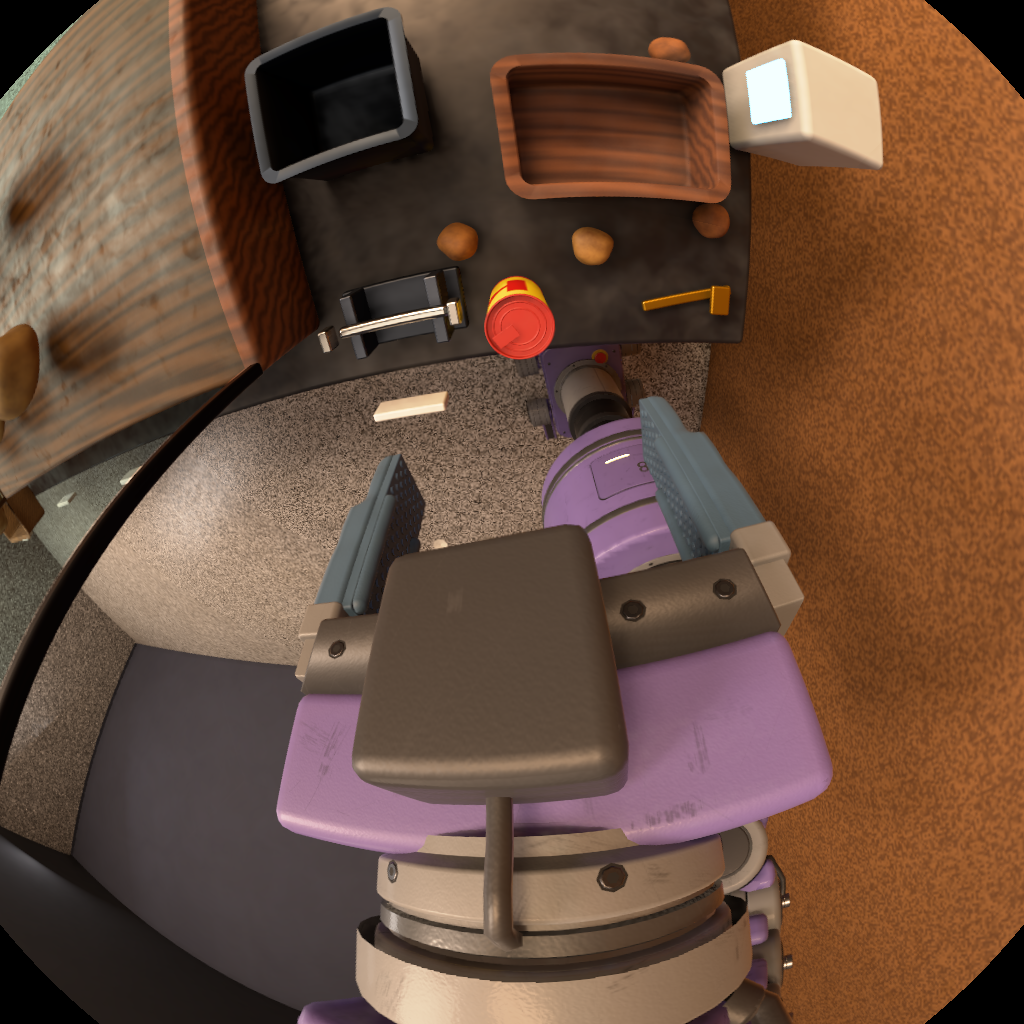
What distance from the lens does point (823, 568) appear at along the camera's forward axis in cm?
83.5

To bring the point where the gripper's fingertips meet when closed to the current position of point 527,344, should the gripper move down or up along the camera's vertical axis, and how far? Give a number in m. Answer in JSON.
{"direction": "up", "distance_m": 0.141}

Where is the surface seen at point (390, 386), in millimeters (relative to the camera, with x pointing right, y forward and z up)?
(-486, 1482, 502)

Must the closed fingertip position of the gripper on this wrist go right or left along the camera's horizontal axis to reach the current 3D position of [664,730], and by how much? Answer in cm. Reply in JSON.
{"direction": "right", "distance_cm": 1.7}

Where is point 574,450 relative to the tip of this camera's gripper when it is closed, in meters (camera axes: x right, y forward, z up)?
(0.098, 0.484, 0.078)

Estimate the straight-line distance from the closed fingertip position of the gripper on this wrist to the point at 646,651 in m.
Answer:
0.11

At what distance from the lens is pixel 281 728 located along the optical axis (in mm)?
2753

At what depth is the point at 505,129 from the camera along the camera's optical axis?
24.7 cm

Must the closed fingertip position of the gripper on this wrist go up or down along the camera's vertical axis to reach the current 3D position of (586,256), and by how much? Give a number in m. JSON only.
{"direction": "up", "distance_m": 0.264}

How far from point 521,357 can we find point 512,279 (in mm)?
120

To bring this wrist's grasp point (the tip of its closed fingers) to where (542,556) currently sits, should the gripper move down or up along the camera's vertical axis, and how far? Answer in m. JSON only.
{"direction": "down", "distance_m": 0.029}

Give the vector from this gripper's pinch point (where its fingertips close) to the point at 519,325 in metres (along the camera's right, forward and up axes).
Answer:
(0.002, 0.196, 0.156)

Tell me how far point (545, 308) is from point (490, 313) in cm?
5.2

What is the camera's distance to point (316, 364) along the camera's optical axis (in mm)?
485

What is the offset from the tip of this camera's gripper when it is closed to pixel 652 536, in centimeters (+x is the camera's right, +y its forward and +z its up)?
(16.1, 29.1, -5.2)

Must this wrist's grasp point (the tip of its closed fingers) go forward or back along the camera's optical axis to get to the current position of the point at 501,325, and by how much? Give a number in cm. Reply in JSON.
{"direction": "forward", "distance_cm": 19.6}

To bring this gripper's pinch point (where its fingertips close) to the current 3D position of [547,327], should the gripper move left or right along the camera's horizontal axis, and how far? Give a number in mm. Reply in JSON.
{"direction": "right", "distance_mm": 29}

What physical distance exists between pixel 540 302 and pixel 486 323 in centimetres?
5.5

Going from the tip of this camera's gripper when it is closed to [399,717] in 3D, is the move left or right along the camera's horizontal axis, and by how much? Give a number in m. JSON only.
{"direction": "left", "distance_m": 0.018}

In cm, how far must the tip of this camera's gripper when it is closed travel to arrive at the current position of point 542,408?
109.4
